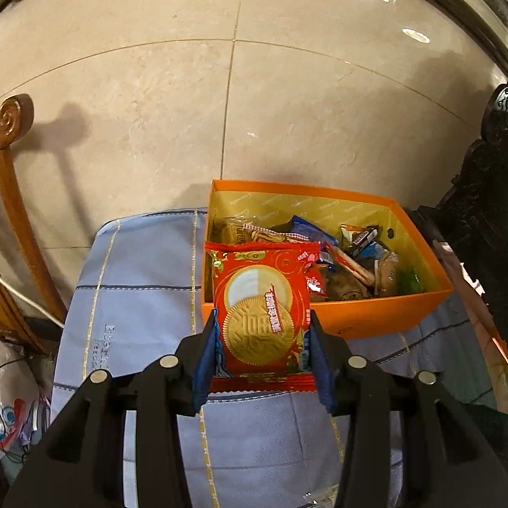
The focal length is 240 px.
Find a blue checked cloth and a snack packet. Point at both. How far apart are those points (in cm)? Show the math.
Blue checked cloth: pixel (119, 302), depth ~ 25.4 cm
Snack packet: pixel (260, 281), depth ~ 11.1 cm
Offset across the image ~ 18.1 cm
Depth offset = 25.4 - 11.1 = 14.3 cm
Straight-line distance = sqrt(offset across the image**2 + depth offset**2) = sqrt(18.1**2 + 14.3**2) = 23.1 cm
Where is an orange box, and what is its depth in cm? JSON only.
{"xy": [273, 203], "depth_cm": 35.4}
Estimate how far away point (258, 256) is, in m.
0.117
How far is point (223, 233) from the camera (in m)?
0.357
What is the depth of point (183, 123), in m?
0.292
